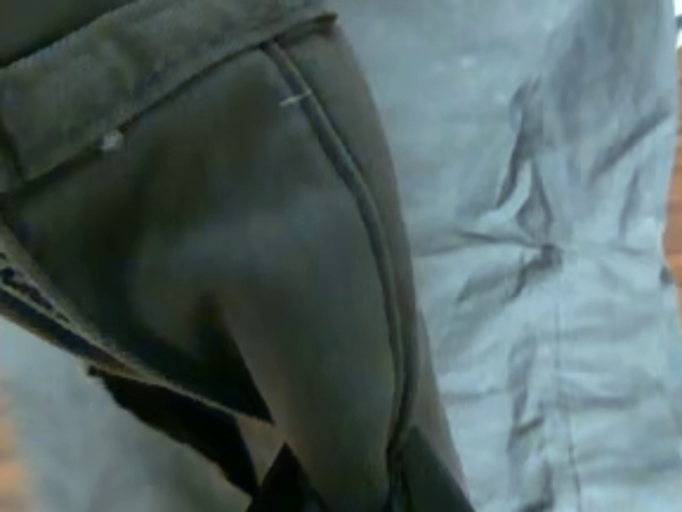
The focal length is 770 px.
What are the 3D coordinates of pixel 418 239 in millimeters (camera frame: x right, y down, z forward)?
(32, -7, 313)

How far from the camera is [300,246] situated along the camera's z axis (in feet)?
0.312

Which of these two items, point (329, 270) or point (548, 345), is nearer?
point (329, 270)

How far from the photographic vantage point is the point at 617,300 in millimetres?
319

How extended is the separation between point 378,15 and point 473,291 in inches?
4.74

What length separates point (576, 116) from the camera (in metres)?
0.318

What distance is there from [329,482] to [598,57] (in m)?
0.280

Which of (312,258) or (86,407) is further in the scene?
(86,407)

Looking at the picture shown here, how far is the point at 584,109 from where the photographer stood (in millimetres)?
318

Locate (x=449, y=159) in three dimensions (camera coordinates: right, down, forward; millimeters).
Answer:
(45, -40, 314)

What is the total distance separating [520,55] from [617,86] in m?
0.044

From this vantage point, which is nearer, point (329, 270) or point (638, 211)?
point (329, 270)

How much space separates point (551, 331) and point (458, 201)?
0.066 meters

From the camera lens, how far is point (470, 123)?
1.033 feet

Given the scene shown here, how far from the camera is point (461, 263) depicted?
31.5cm

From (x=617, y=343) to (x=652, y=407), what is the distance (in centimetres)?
3.0

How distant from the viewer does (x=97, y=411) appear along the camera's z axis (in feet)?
1.006

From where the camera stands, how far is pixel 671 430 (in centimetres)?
32.1

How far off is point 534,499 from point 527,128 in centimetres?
15.2

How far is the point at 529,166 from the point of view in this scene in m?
0.317

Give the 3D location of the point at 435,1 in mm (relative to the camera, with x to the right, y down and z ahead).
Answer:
(40, -107, 313)
